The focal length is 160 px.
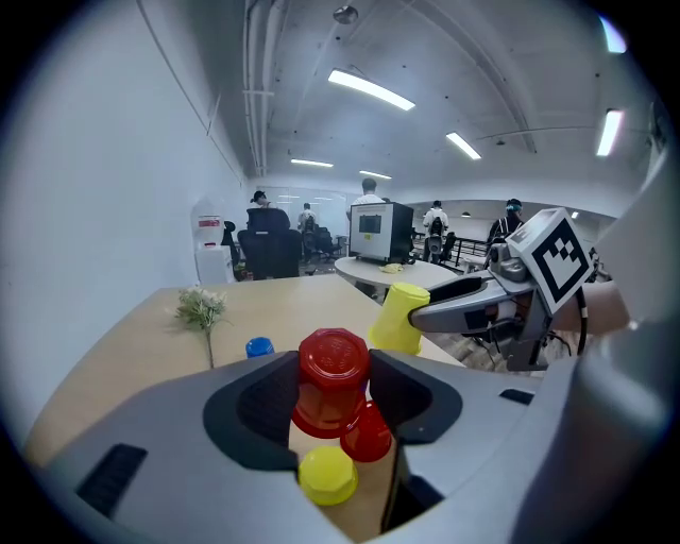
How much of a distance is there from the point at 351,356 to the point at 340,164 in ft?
20.365

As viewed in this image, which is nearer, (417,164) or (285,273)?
(285,273)

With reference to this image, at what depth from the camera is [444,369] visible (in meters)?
0.066

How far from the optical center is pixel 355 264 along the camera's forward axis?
1295mm

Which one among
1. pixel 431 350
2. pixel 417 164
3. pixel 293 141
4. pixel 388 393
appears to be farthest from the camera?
pixel 417 164

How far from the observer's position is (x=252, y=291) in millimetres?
658

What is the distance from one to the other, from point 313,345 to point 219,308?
1.708ft

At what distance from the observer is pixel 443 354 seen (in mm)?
329

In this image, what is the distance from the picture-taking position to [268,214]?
1.019 metres

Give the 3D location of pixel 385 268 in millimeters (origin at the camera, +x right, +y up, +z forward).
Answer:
(339, 23, 1091)

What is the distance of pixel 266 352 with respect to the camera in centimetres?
24.1

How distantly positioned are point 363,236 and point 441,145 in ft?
16.098

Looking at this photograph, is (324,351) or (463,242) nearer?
(324,351)

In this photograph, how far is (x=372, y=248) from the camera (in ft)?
4.114

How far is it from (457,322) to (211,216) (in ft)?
5.875

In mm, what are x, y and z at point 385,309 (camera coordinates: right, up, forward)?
(60, -48, 191)

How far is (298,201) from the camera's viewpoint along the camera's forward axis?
513.2 centimetres
